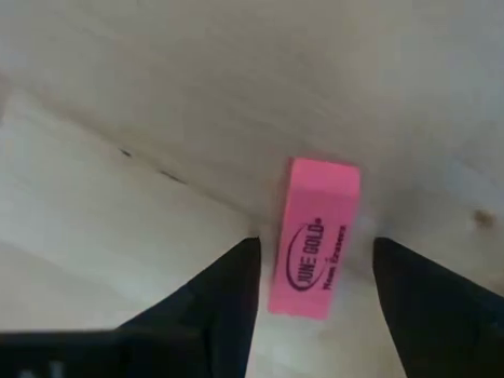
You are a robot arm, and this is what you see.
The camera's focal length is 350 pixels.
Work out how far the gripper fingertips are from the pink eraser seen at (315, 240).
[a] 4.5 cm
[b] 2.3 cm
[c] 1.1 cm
c
